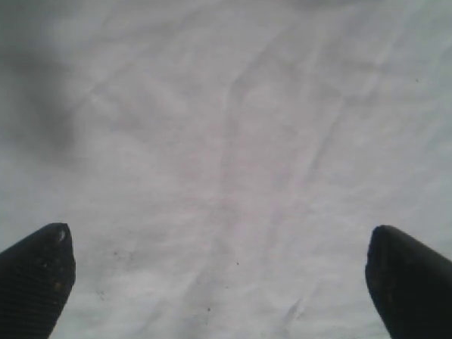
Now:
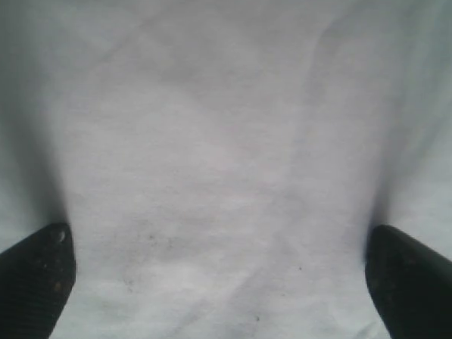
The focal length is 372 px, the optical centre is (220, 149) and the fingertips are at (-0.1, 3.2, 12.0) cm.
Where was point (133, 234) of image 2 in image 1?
[101, 253]
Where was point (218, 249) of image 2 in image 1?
[171, 256]
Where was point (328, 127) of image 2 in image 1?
[245, 152]
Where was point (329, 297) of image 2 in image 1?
[263, 284]
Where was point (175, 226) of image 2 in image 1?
[134, 242]
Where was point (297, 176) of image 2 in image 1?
[226, 192]
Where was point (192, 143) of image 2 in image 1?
[142, 174]
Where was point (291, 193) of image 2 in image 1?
[223, 205]
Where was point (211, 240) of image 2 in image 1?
[164, 250]
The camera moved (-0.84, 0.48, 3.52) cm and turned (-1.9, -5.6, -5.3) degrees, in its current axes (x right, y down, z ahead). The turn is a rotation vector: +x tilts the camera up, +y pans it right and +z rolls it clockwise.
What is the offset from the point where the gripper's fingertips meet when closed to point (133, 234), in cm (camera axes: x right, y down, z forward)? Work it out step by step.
In image 1: (101, 253)
Lens distortion: small
With the camera's turn undone = (101, 253) rotated by (1.9, 5.6, 5.3) degrees = (133, 228)
Parallax in y = 228 − 234 = -6 px, too small to triangulate
Estimated depth ≈ 12.5 cm
Right of the camera = (x − centre x) × depth ÷ focal length = (133 − 220) × 12.5 ÷ 372 = -2.9 cm
Down from the camera = (y − centre y) × depth ÷ focal length = (234 − 149) × 12.5 ÷ 372 = 2.9 cm
Offset = (right, down, depth) − fingertips = (-2.9, 2.9, 12.5) − (-0.1, 3.2, 12.0) = (-2.8, -0.3, 0.5) cm
Between the fingers? maybe
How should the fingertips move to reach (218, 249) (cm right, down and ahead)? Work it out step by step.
In image 1: (171, 256)
Lens distortion: small
With the camera's turn undone = (171, 256) rotated by (1.9, 5.6, 5.3) degrees = (199, 239)
Parallax in x = 199 − 218 = -19 px
Pixels from centre = 199 − 220 = -21 px
Depth = (focal length × move right − pixels from centre × move ahead) ÷ parallax = (372 × (-0.84) − (-21) × 3.52) ÷ (-19) = (-312.48 − (-73.92)) ÷ (-19) = -238.56 ÷ (-19) = 12.6 cm
Right of the camera = (x − centre x) × depth ÷ focal length = (218 − 220) × 12.6 ÷ 372 = -0.1 cm
Down from the camera = (y − centre y) × depth ÷ focal length = (249 − 149) × 12.6 ÷ 372 = 3.4 cm
Offset = (right, down, depth) − fingertips = (-0.1, 3.4, 12.6) − (-0.1, 3.2, 12.0) = (0.0, 0.2, 0.6) cm
Between the fingers? yes
